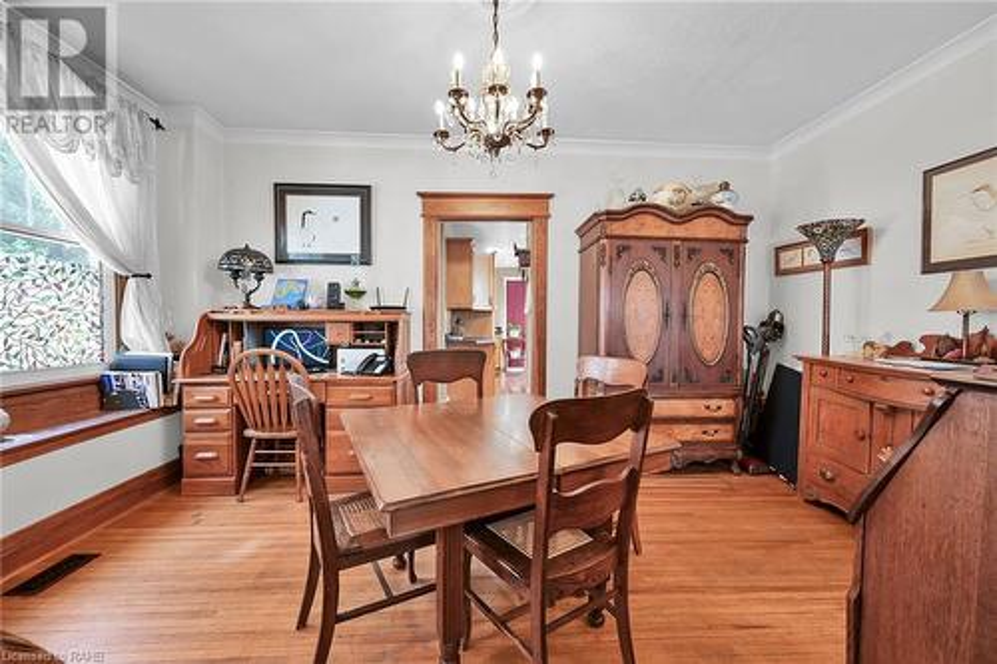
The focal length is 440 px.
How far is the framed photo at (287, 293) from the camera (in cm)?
335.0
